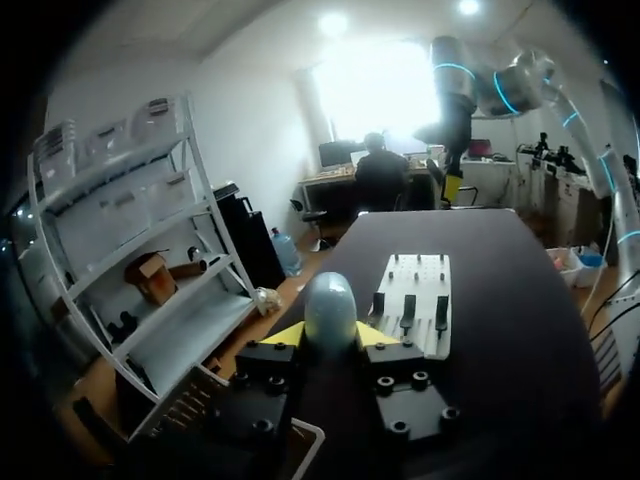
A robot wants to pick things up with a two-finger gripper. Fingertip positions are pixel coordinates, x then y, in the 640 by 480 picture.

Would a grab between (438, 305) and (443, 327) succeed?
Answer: No

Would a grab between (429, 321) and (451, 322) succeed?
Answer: Yes

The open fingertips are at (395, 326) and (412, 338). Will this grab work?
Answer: Yes

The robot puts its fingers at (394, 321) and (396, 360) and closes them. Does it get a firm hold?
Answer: No

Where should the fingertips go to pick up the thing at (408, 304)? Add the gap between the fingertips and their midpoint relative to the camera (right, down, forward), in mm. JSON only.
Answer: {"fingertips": [[397, 319], [419, 322]], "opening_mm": 41, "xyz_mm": [139, 135, 336]}

